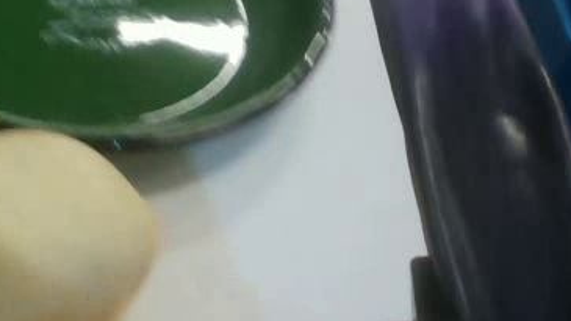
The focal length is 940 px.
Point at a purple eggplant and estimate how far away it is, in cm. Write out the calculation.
Location: (515, 248)
Opposite edges: (411, 174), (569, 135)
Size in pixels = sqrt((569 - 411)^2 + (174 - 135)^2) = 163 px
Actual size: about 2.7 cm
Depth = focal length * actual size / size in pixels = 940 * 2.7 / 163 = 15.6 cm
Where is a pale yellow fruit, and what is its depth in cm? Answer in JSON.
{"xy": [17, 243], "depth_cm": 27.9}
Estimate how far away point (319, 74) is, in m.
0.460
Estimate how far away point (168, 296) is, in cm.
35.3
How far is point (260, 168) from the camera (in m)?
0.408
